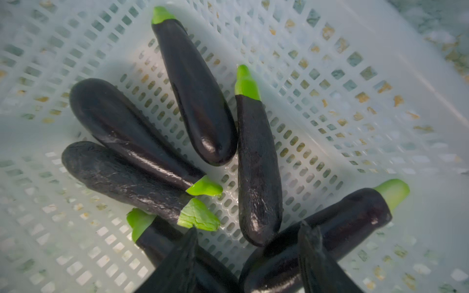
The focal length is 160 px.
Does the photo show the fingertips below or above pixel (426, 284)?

Above

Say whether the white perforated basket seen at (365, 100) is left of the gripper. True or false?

False

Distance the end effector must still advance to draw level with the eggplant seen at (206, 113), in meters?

Roughly 0.072 meters

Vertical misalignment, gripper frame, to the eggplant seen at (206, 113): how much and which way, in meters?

Up: 0.047 meters

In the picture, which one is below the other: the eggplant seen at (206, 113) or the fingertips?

The fingertips

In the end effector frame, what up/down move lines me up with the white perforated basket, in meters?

Up: 0.063 meters

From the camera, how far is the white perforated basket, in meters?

Roughly 0.110 meters

